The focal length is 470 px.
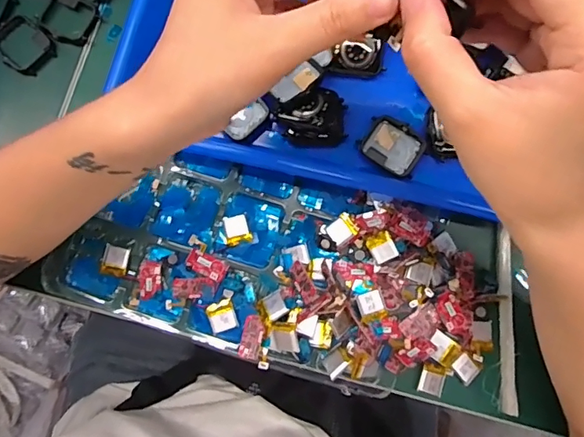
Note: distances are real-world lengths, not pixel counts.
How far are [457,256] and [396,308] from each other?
0.061 m

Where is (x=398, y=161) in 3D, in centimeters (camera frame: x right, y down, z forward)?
(7.9, -4.2, 34.6)

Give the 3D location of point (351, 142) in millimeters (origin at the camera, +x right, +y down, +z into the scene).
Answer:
(45, -57, 349)

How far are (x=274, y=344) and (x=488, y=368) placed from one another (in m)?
0.157

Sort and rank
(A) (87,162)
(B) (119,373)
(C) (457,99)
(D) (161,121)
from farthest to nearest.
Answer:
(B) (119,373), (A) (87,162), (D) (161,121), (C) (457,99)

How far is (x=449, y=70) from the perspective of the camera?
16.5cm

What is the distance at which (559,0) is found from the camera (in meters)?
0.140

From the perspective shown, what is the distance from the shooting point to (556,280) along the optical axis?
8.09 inches

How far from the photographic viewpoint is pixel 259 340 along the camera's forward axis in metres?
0.341

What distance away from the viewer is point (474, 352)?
346 mm

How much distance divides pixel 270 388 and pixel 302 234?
19.8 cm

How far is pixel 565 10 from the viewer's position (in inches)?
5.51

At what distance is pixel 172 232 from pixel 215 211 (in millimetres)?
37

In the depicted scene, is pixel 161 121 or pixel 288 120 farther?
pixel 288 120

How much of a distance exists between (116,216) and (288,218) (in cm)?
13.3

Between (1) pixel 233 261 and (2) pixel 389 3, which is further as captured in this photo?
(1) pixel 233 261

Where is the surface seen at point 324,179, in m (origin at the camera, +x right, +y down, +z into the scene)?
(0.025, -0.030, 0.358)

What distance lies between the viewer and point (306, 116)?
33.9 centimetres

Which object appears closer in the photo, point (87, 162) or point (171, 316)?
point (87, 162)

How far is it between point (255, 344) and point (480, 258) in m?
0.179

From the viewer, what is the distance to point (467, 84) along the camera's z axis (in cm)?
16.5

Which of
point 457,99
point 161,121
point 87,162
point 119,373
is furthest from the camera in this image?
point 119,373

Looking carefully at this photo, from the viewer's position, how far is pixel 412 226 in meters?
0.342
